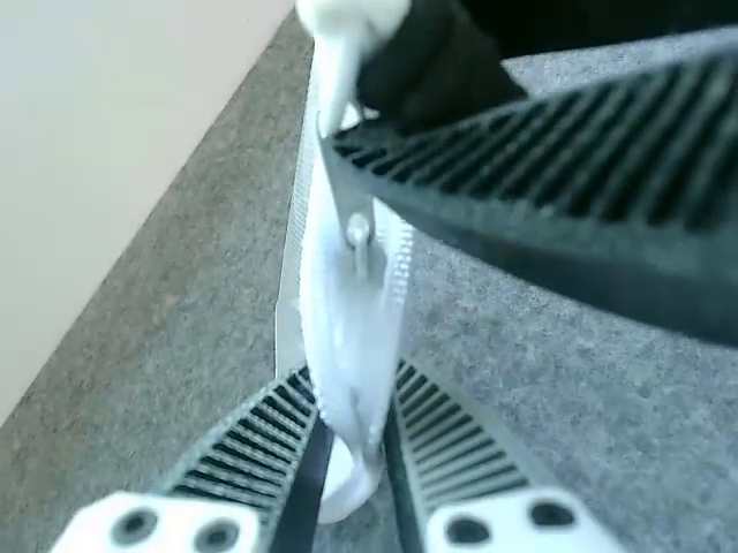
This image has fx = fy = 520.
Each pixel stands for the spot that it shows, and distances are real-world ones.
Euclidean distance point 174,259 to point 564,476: 308 mm
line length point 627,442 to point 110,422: 319 mm
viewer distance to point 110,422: 358 mm
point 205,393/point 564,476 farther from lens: point 205,393
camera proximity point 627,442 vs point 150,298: point 627,442
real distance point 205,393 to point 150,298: 105 mm
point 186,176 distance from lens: 438 mm
